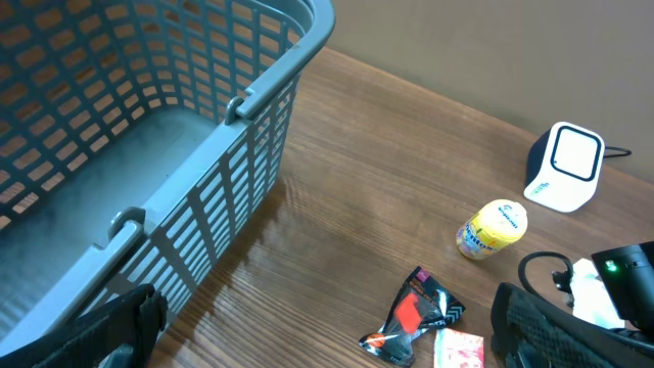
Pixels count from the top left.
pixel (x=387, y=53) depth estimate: 68cm
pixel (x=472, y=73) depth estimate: 64cm
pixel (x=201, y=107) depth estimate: 50cm
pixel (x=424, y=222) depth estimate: 52cm
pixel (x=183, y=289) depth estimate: 33cm
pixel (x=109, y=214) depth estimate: 43cm
